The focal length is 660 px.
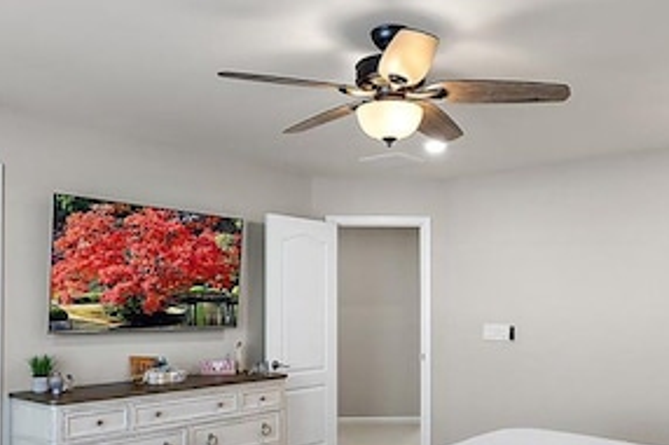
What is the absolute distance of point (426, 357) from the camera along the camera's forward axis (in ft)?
17.1

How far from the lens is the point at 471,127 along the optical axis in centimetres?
394

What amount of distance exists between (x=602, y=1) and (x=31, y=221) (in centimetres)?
299

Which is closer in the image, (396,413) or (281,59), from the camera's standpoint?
(281,59)

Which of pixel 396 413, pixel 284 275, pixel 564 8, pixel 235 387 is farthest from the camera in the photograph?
pixel 396 413

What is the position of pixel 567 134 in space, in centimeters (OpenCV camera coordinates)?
(141, -51, 406)

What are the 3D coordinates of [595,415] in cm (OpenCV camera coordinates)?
(185, 138, 447)

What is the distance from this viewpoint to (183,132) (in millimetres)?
4086

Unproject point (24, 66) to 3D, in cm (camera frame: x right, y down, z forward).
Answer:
(-136, -66, 304)

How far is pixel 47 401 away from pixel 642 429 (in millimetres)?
3703

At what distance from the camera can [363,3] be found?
2.38m

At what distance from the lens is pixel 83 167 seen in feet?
12.9

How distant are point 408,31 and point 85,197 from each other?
2.34 meters

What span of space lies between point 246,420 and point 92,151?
6.16 ft

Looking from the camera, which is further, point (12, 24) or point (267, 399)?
point (267, 399)

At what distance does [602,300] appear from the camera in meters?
4.54

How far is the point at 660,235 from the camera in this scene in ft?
14.3

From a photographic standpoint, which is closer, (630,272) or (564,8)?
(564,8)

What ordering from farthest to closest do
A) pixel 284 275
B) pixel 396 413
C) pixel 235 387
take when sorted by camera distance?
pixel 396 413, pixel 284 275, pixel 235 387

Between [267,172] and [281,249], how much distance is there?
62cm

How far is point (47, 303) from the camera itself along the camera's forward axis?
367 centimetres

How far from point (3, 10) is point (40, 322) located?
1790mm

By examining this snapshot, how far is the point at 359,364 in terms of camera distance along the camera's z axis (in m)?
7.62
